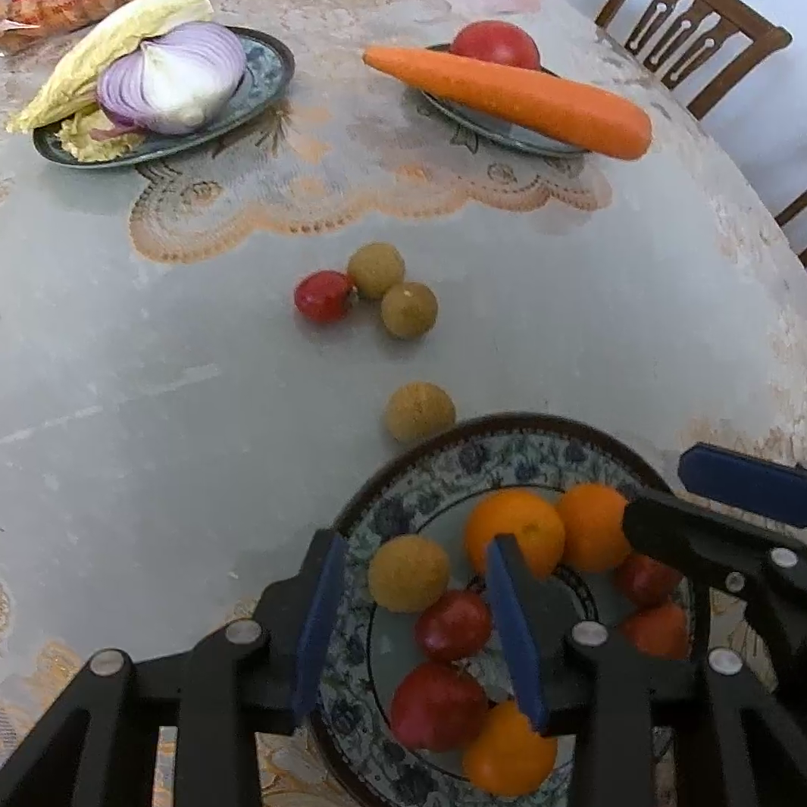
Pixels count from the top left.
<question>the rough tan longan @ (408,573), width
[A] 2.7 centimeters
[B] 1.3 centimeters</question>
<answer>A</answer>
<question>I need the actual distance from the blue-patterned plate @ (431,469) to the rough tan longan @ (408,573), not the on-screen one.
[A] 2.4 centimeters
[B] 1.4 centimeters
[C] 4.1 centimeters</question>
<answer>C</answer>
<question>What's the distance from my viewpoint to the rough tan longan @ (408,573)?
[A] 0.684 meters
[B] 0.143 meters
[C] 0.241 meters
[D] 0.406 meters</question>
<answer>B</answer>
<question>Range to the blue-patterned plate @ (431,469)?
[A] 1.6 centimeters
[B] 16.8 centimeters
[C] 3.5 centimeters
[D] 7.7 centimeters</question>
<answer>B</answer>
